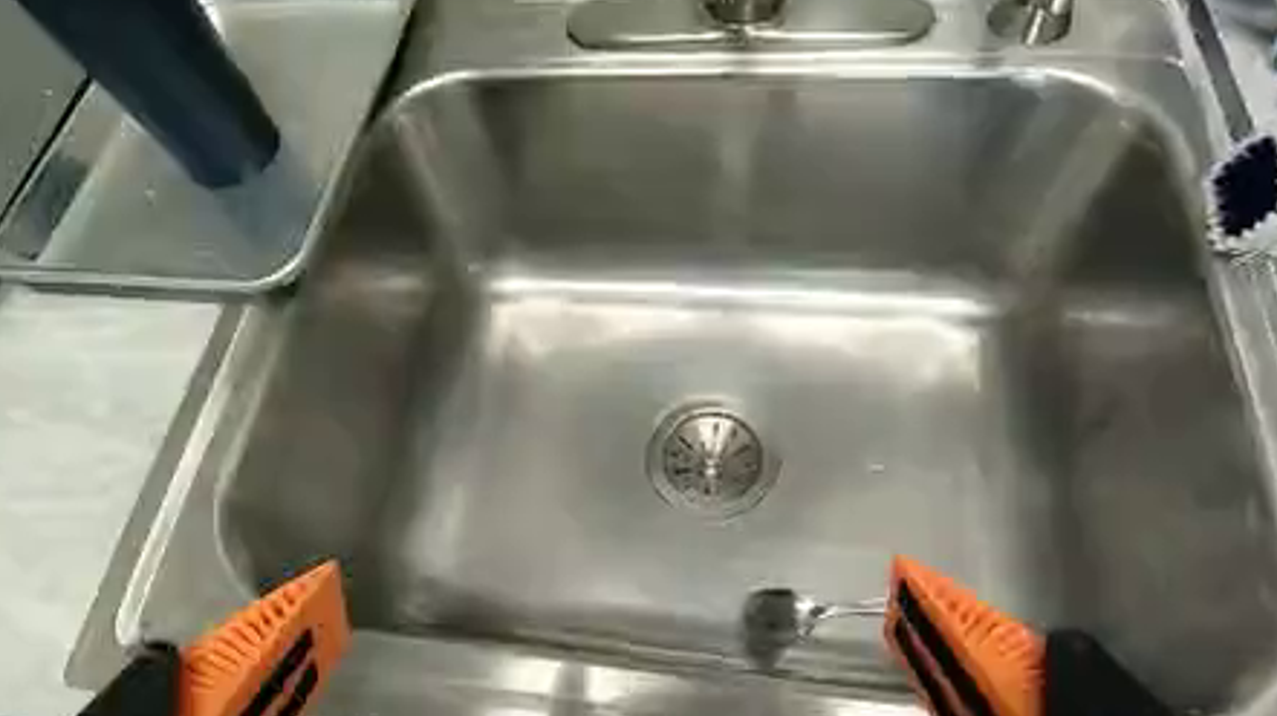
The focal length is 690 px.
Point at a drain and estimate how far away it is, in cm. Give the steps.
Location: (709, 463)
Edge pixels: (666, 420), (750, 504)
Size in pixels = √((750 - 666)² + (504 - 420)²) = 119 px
Physical size ≈ 10.2 cm
Depth = focal length · physical size / size in pixels = 690 · 10.2 / 119 = 59.1 cm
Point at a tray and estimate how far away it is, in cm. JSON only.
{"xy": [111, 217], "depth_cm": 48.6}
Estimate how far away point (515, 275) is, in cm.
65.9
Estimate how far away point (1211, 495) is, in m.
0.354
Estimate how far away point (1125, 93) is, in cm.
43.6
